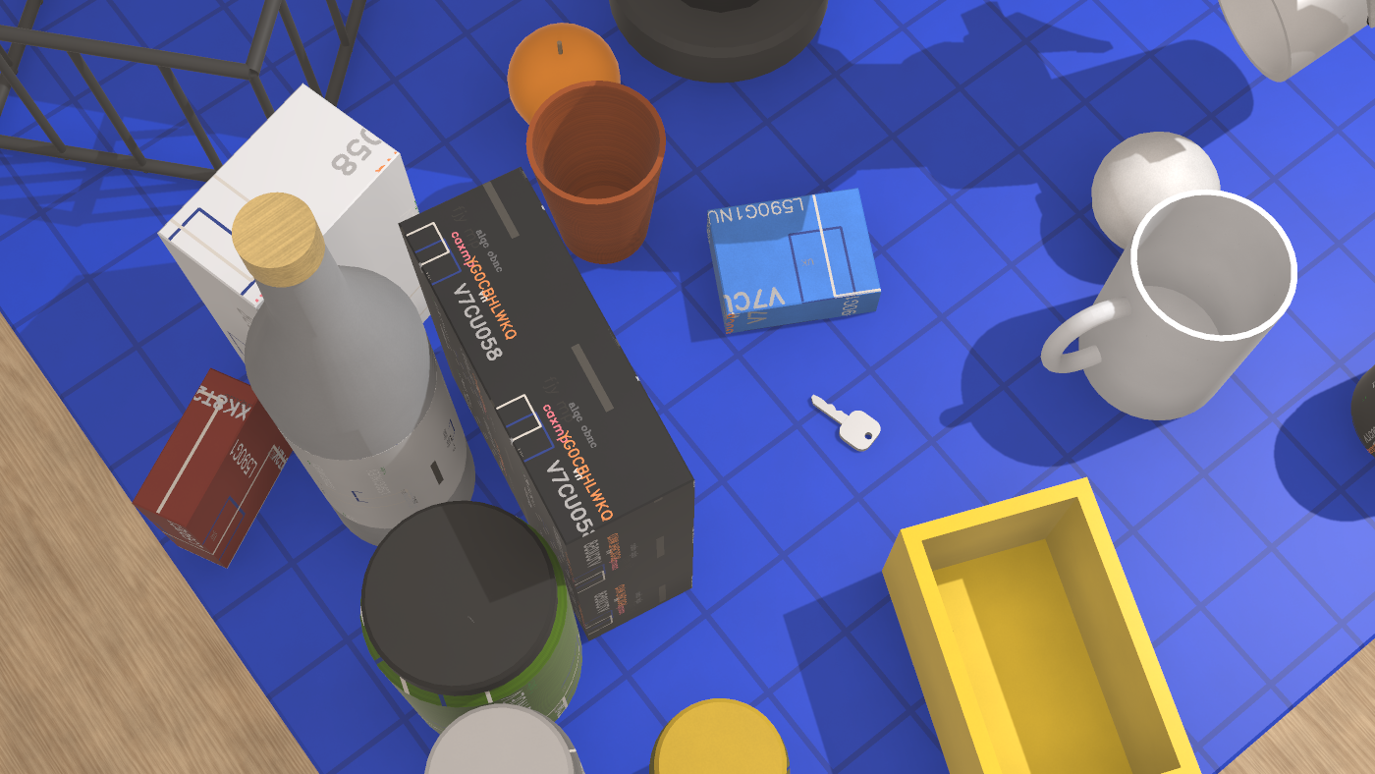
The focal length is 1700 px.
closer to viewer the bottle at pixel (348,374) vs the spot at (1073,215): The bottle at pixel (348,374)
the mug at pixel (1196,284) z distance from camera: 908mm
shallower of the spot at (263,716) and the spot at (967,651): The spot at (967,651)
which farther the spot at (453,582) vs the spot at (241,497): The spot at (241,497)
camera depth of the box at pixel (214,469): 809mm
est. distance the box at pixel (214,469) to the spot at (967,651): 381mm
